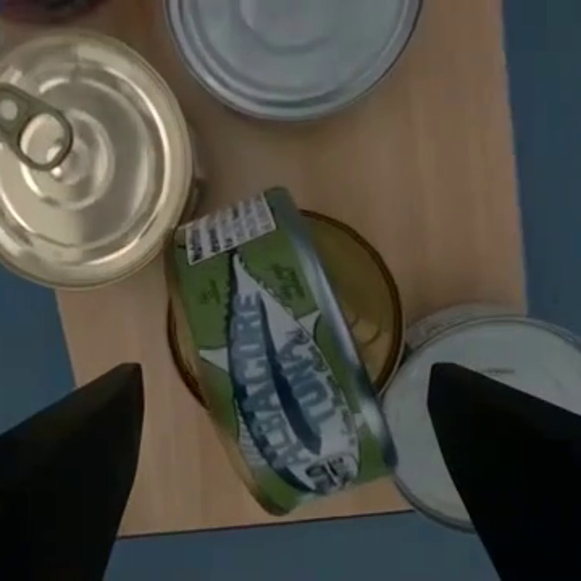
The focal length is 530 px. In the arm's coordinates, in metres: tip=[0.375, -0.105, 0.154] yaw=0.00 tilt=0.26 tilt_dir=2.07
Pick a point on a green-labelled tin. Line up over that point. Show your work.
Green-labelled tin: at (283, 376)
Going straight down, the gripper lands at: (292, 381)
Gap right in the image ≈ -0.002 m
Gap up in the image ≈ 0.001 m
Image right, in the arm's axes = (cos(yaw), sin(yaw)) = (cos(0.00), sin(0.00)) = (1.000, 0.000)
Image up, in the arm's axes = (-sin(yaw), cos(yaw)) = (0.000, 1.000)
Move = gap right * image right + gap up * image up = -0.002 * (1.000, 0.000) + 0.001 * (0.000, 1.000) = (-0.002, 0.001) m
Target = tip + move = (0.375, -0.105) + (-0.002, 0.001) = (0.373, -0.104) m
Distance to move = sqrt((-0.002)^2 + 0.001^2) = 0.002 m
Lined up before the move (within 0.02 m)? 0.002 < 0.02, so yes
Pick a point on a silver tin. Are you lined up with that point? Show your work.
Silver tin: at (292, 49)
Going straight down, the gripper lands at: (292, 381)
Gap right in the image ≈ -0.002 m
Gap up in the image ≈ 0.084 m
Image right, in the arm's axes = (cos(yaw), sin(yaw)) = (cos(0.00), sin(0.00)) = (1.000, 0.000)
Image up, in the arm's axes = (-sin(yaw), cos(yaw)) = (0.000, 1.000)
Move = gap right * image right + gap up * image up = -0.002 * (1.000, 0.000) + 0.084 * (0.000, 1.000) = (-0.002, 0.084) m
Target = tip + move = (0.375, -0.105) + (-0.002, 0.084) = (0.373, -0.021) m
Distance to move = sqrt((-0.002)^2 + 0.084^2) = 0.084 m
Lined up (within 0.02 m)? 0.084 >= 0.02, so no
